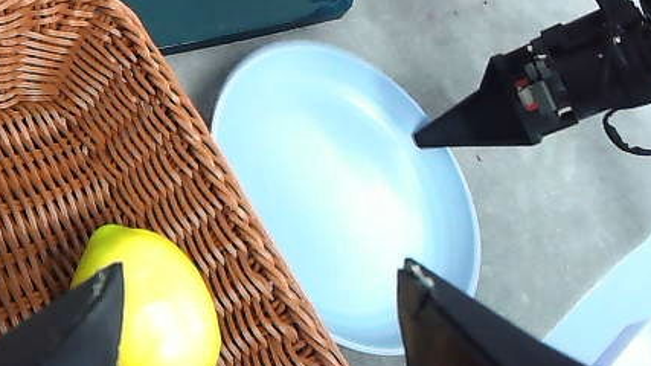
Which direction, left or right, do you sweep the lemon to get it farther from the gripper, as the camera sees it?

left

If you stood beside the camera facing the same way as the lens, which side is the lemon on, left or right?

left

